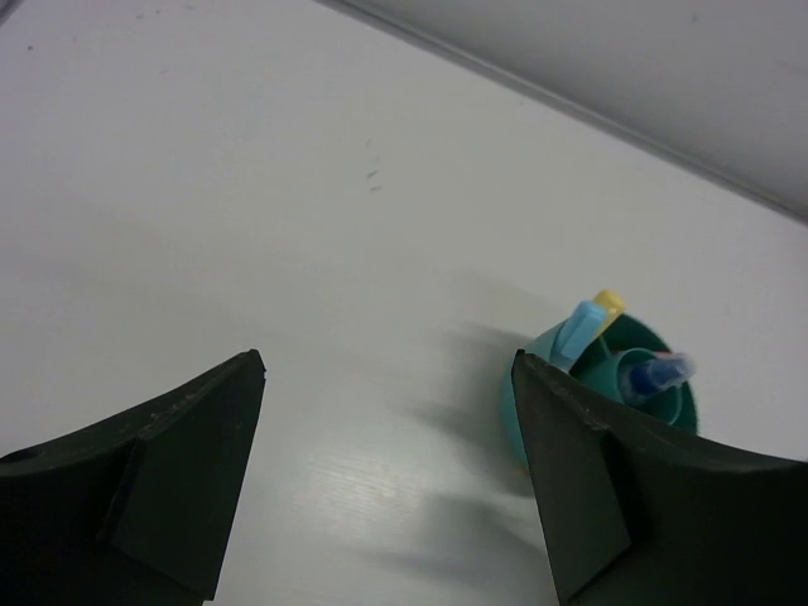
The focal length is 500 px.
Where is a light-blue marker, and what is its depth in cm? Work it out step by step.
Location: (578, 331)
Opposite edges: (562, 325), (590, 344)
Apparent size = √((590 - 562)² + (344 - 325)²) = 34 px
Actual size ≈ 2.5 cm
Depth = focal length · actual size / apparent size = 500 · 2.5 / 34 = 36.8 cm
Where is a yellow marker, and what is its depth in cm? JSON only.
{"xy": [607, 297], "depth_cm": 38.0}
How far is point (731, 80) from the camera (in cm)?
64.3
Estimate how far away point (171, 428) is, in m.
0.09
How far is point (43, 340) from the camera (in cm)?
35.0
